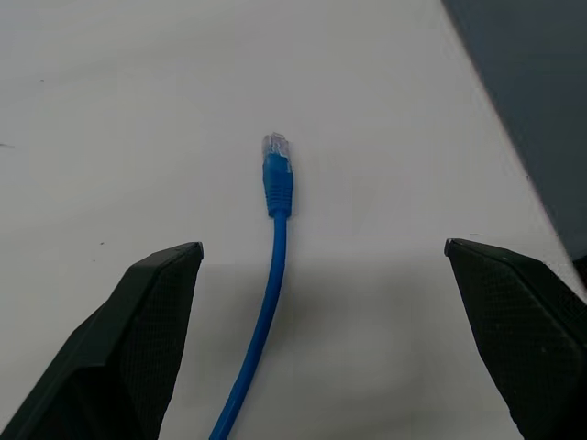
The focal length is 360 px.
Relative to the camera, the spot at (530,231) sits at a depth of 14.5 cm.
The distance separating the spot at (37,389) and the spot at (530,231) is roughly 16.5 cm.
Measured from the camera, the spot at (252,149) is 15.3 cm away.
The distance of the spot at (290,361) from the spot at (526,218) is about 11.1 cm.
